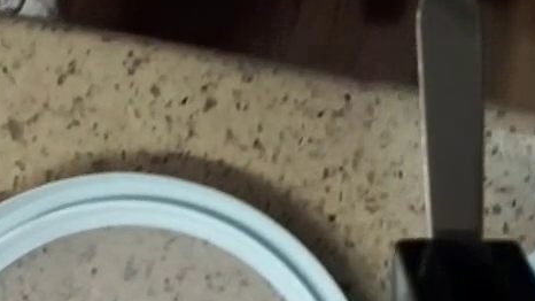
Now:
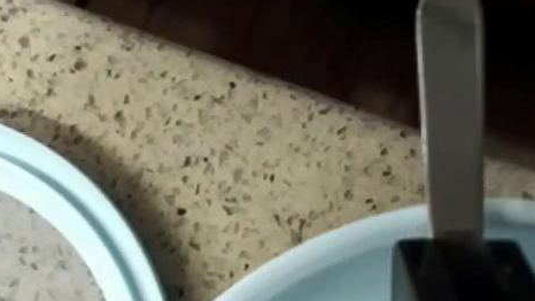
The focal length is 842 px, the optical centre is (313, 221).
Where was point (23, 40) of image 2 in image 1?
[154, 89]
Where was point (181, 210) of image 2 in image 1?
[332, 217]
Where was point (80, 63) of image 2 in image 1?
[211, 101]
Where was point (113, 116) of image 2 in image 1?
[252, 145]
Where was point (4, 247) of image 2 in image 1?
[191, 278]
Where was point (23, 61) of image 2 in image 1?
[159, 109]
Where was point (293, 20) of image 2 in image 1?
out of view
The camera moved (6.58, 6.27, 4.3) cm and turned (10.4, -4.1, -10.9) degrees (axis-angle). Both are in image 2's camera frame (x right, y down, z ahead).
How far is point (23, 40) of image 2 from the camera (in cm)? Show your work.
In image 1: (154, 89)
Lens distortion: small
Corrected for the turn = (154, 89) rotated by (-10.4, 4.1, 10.9) degrees = (230, 221)
Disparity in x = 230 − 23 = 207 px
Pixels from centre = 230 − 313 = -83 px
Depth = (focal length × move right − pixels from centre × move ahead) ÷ disparity = (842 × 6.58 − (-83) × 4.3) ÷ 207 = (5540.36 − (-356.9)) ÷ 207 = 5897.26 ÷ 207 = 28.5 cm
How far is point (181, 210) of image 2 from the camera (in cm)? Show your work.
In image 1: (332, 217)
Lens distortion: small
Corrected for the turn = (332, 217) rotated by (-10.4, 4.1, 10.9) degrees = (379, 380)
Disparity in x = 379 − 181 = 198 px
Pixels from centre = 379 − 313 = 66 px
Depth = (focal length × move right − pixels from centre × move ahead) ÷ disparity = (842 × 6.58 − 66 × 4.3) ÷ 198 = (5540.36 − 283.8) ÷ 198 = 5256.56 ÷ 198 = 26.5 cm
